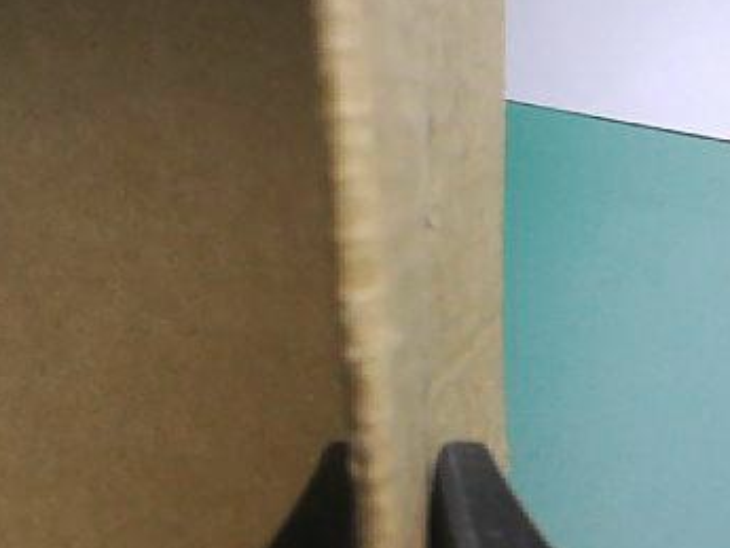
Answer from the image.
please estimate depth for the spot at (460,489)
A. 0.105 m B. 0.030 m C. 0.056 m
A
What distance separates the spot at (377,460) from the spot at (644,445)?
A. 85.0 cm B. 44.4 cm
B
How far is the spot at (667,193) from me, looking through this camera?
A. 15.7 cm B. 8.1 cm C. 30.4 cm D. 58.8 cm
D
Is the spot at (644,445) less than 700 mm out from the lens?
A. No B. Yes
B
